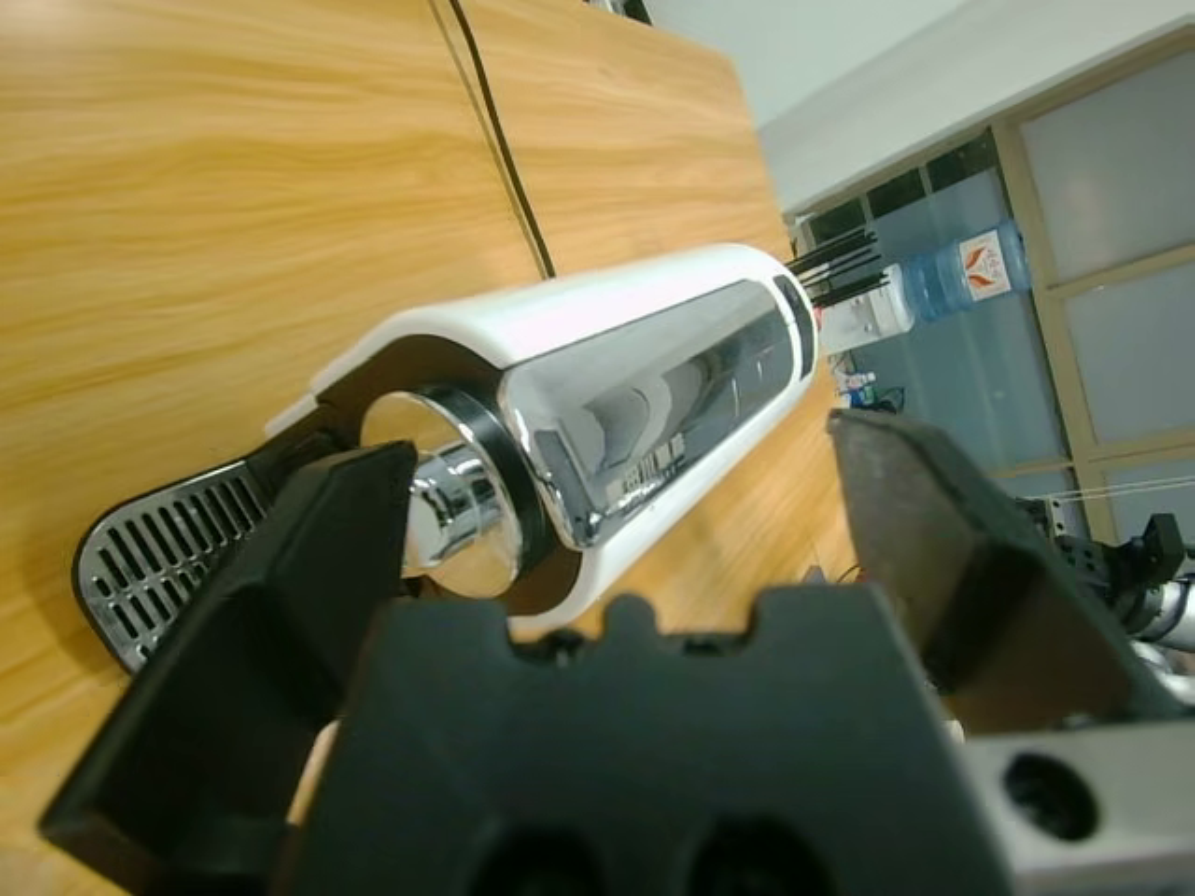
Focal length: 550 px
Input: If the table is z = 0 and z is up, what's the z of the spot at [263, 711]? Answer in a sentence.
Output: It's 22.1 cm up.
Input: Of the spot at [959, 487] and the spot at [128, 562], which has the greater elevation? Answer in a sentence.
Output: It's the spot at [959, 487].
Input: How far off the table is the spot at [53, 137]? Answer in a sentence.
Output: It's 0.0 cm up.
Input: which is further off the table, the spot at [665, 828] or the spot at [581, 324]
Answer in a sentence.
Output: It's the spot at [665, 828].
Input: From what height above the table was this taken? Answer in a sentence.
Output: It's 31.2 cm up.
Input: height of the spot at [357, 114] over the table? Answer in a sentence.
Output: It's 0.0 cm up.
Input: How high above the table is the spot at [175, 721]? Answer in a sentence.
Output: Its height is 23.1 cm.
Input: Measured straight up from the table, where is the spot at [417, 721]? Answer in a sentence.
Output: It's 26.4 cm up.
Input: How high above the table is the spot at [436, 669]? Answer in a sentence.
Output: Its height is 26.3 cm.
